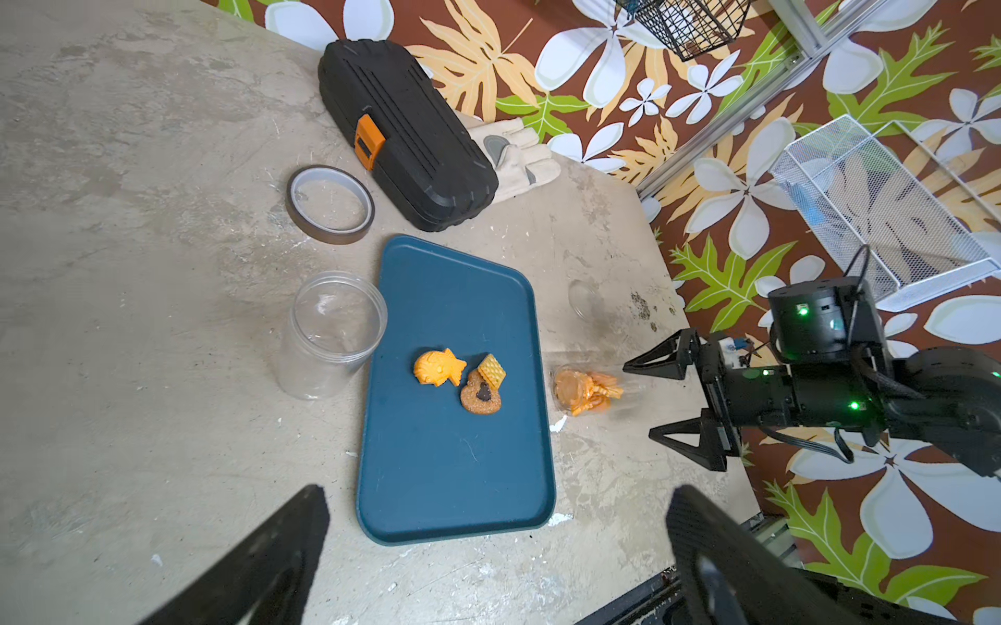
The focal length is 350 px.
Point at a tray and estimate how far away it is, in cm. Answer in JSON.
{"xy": [453, 470], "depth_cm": 36.0}
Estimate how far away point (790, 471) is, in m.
0.66
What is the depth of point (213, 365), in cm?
29.0
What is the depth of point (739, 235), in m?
0.76
